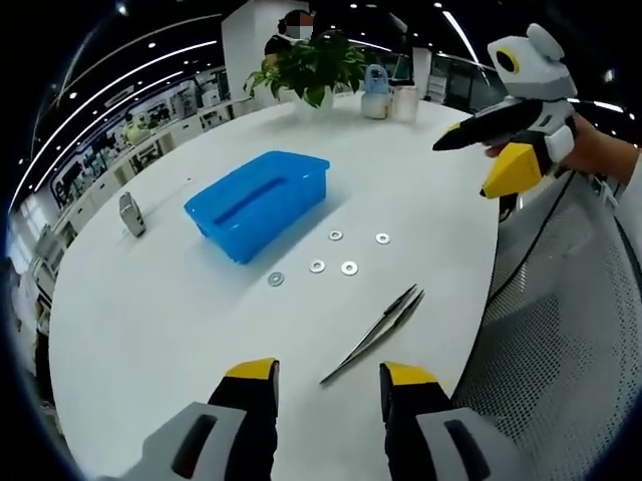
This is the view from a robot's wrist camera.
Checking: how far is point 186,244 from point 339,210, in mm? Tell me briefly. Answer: roughly 223 millimetres
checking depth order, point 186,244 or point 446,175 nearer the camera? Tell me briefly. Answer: Pretty sure it's point 186,244.
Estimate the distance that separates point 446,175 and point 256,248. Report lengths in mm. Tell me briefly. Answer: Around 352 millimetres.
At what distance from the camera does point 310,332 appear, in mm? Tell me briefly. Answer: Depth: 170 millimetres.
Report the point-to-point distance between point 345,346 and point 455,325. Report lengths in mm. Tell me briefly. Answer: Approximately 103 millimetres.
